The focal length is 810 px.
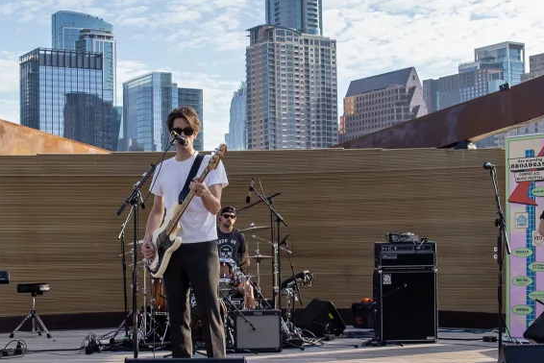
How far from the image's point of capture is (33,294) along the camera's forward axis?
31.2 ft

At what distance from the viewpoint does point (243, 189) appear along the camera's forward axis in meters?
10.5

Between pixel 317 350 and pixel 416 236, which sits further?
pixel 416 236

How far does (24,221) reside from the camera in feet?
33.7

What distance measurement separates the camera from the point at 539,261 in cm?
883

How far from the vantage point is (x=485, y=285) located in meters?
10.2

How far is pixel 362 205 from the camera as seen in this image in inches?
412

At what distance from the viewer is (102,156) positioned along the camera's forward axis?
1043cm

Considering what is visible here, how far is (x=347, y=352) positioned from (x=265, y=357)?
825 mm

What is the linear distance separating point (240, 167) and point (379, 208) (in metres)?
1.85

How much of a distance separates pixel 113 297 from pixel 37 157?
2047 mm

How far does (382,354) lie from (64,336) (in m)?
4.00

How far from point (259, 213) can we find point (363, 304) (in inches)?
71.3

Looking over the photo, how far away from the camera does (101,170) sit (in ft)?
34.1

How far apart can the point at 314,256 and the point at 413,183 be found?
1563 mm

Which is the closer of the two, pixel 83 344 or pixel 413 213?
pixel 83 344

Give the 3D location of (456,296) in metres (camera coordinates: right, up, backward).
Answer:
(2.30, -1.44, -10.24)

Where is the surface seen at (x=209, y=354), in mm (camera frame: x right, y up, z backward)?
(-389, -1073, -4994)

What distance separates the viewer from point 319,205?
10.5 meters

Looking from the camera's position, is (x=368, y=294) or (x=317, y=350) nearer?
(x=317, y=350)

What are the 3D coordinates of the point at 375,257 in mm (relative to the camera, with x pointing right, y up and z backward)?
(1097, -814, -8684)
